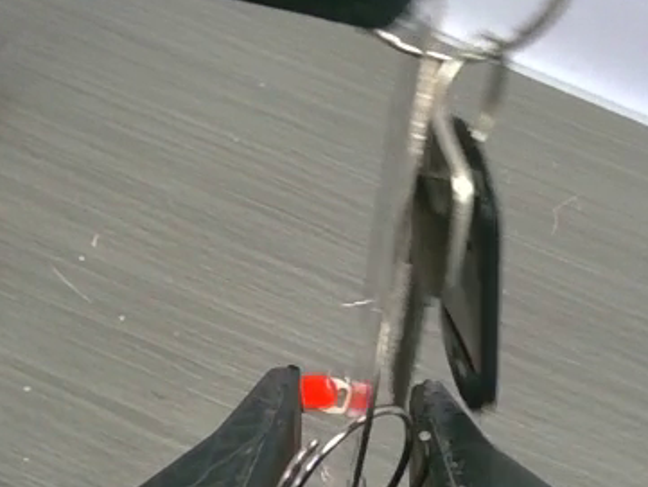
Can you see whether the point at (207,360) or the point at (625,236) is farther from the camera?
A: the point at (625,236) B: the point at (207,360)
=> A
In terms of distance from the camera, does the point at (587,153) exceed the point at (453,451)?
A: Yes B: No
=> A
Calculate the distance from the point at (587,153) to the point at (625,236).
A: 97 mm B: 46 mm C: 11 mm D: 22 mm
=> A
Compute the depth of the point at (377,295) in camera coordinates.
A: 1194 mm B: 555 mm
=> B
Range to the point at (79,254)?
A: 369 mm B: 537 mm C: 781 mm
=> B
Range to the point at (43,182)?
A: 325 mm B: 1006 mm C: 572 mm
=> C
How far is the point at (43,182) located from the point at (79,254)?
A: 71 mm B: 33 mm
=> A
